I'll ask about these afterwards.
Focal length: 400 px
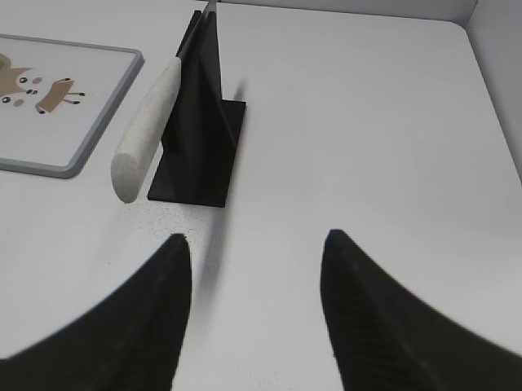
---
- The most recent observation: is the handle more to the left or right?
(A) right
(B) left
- B
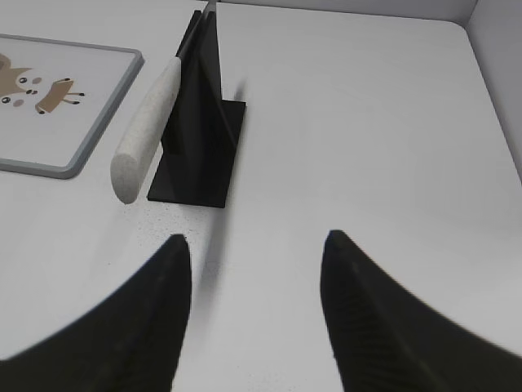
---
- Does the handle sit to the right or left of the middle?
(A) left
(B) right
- A
